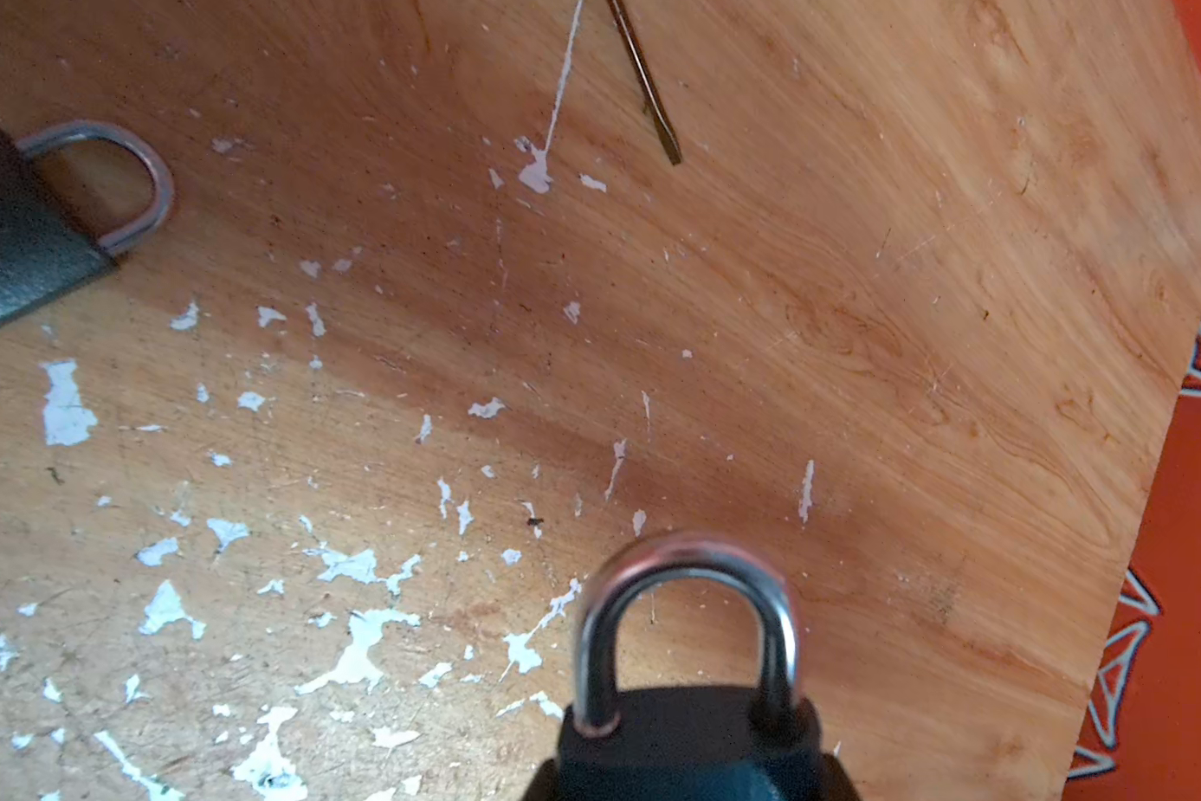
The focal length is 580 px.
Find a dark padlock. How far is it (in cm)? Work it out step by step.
Location: (689, 769)
Endpoints: (559, 741), (820, 741)
Apparent size = 820 - 559 = 261 px
True size: about 3.7 cm
Depth = focal length * true size / apparent size = 580 * 3.7 / 261 = 8.2 cm
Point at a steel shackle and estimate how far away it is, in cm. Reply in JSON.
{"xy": [672, 556], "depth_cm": 7.8}
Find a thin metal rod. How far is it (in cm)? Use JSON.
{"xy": [672, 145], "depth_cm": 22.1}
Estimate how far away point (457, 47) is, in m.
0.182
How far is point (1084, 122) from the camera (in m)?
0.375
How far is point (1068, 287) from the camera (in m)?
0.388
